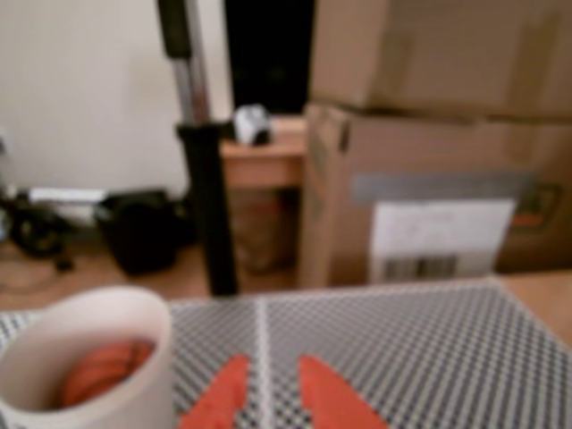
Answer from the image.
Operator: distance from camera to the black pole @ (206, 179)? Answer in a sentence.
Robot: The z-distance from the camera to the black pole @ (206, 179) is 0.288 meters.
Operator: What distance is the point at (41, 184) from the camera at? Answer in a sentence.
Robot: From the viewpoint of this photo, the point at (41, 184) is 1.156 meters away.
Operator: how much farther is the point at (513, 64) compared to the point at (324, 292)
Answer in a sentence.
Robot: The depth of the point at (513, 64) exceeds that of the point at (324, 292) by 0.056 meters.
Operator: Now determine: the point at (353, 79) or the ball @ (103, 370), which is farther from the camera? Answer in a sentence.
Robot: When the point at (353, 79) and the ball @ (103, 370) are compared by camera distance, the farther is the point at (353, 79).
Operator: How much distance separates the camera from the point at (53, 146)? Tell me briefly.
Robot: The camera depth at the point at (53, 146) is 1.095 meters.
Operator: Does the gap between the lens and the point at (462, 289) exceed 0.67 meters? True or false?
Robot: False
